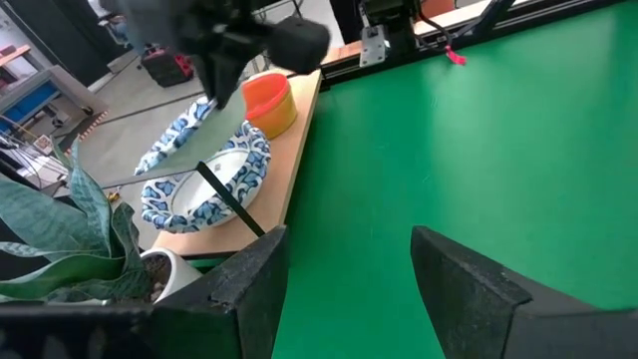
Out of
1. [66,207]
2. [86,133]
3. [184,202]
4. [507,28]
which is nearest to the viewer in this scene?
[66,207]

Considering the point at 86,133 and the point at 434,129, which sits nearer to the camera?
the point at 434,129

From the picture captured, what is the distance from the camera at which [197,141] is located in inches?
11.38

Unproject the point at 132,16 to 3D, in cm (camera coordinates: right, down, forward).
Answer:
(-11.7, -10.2, 19.7)

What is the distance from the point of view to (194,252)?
0.40 m

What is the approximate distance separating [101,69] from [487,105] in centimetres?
579.8

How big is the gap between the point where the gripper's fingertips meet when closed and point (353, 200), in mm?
320

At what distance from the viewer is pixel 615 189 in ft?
1.03

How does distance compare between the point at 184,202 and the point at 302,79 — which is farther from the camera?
the point at 302,79

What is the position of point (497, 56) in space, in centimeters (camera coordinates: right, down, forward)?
(28.8, -20.6, 52.3)

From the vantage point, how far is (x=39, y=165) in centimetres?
295.1

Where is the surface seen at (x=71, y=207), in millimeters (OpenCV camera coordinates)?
(-266, 27, 340)

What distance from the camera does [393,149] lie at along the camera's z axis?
1.531 ft

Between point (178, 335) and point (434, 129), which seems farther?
point (434, 129)

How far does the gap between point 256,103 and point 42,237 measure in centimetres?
34.3

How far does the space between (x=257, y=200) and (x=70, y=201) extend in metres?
0.20

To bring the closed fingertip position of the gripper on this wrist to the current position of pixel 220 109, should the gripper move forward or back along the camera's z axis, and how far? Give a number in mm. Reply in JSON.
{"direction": "forward", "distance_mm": 181}

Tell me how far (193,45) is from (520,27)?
1.874ft

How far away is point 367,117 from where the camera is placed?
21.36 inches

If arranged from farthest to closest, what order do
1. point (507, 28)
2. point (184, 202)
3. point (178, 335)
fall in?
point (507, 28), point (184, 202), point (178, 335)

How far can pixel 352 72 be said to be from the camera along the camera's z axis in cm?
64.5

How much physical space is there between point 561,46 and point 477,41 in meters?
0.13

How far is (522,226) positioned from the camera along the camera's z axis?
0.32 meters

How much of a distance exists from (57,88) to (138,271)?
15.987 ft

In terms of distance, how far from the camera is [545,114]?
1.336ft

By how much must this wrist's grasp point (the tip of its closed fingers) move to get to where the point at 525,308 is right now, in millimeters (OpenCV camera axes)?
(26, 3, -53)

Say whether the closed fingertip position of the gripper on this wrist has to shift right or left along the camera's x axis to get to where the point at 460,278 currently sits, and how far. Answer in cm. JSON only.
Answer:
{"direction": "right", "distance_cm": 2.3}
